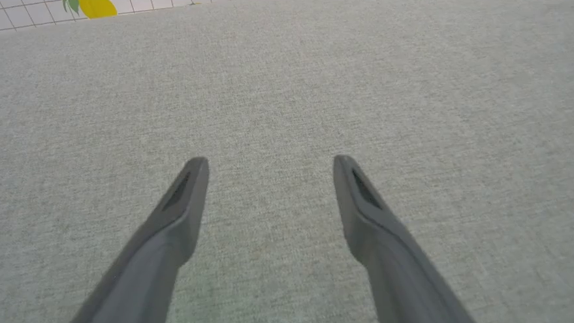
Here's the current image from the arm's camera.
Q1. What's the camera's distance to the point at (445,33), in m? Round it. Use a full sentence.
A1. Measured from the camera, the point at (445,33) is 0.25 m away.

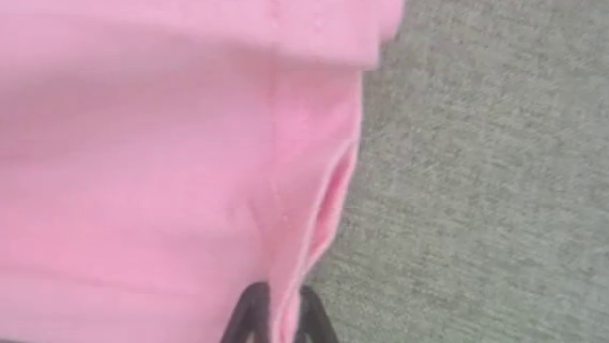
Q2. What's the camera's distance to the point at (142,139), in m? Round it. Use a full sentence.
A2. Measured from the camera, the point at (142,139) is 0.12 m away.

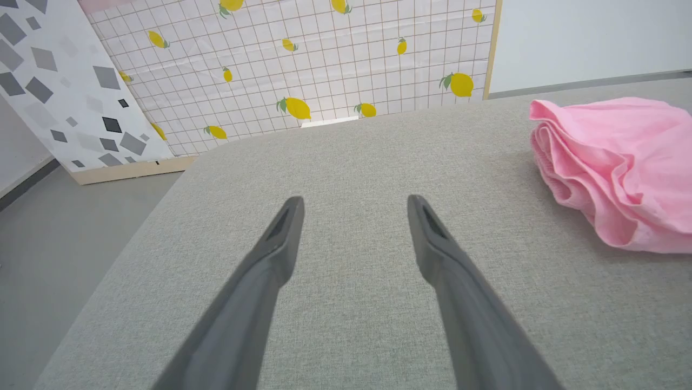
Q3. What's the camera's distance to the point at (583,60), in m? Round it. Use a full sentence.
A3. Measured from the camera, the point at (583,60) is 1.03 m away.

